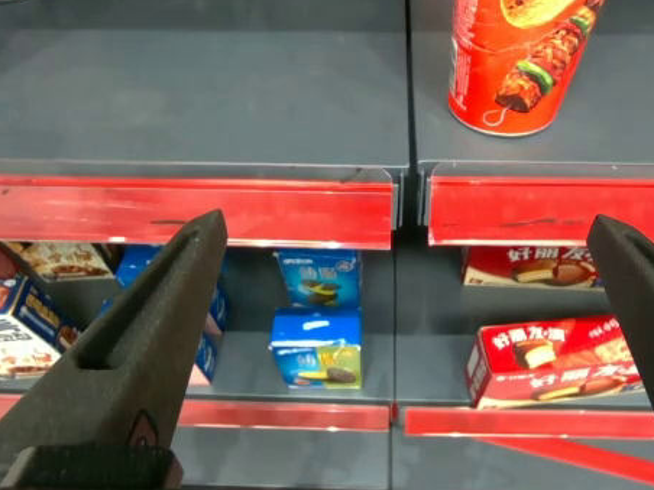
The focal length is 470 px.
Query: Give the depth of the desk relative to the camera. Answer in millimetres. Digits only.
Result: not found
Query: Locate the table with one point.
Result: not in the image
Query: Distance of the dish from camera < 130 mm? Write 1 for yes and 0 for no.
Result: not found
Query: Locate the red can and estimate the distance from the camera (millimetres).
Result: [517, 55], 218 mm
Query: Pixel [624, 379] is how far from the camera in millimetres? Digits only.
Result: 487
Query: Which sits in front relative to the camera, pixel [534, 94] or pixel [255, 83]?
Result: pixel [534, 94]
